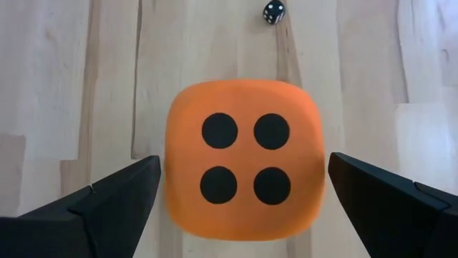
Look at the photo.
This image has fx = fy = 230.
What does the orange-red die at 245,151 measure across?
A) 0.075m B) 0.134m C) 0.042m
A) 0.075m

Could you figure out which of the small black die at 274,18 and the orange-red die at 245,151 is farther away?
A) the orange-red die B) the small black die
B) the small black die

